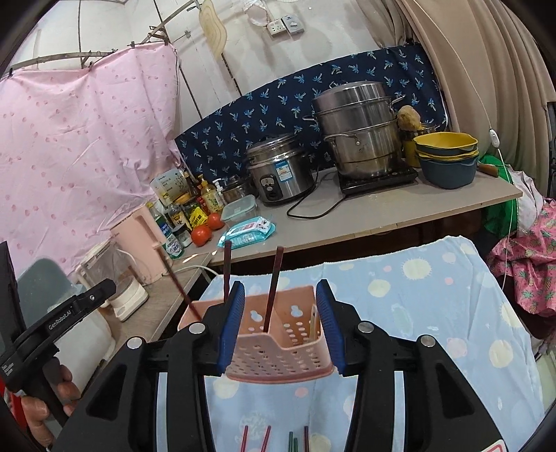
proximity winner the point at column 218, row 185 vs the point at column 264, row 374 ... the point at column 264, row 374
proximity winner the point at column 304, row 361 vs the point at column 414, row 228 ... the point at column 304, row 361
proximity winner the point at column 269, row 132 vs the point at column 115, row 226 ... the point at column 115, row 226
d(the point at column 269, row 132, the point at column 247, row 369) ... 101.8 cm
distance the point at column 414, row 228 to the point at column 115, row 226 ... 97.9 cm
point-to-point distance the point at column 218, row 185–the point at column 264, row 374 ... 104.4 cm
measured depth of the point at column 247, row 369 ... 27.1 cm
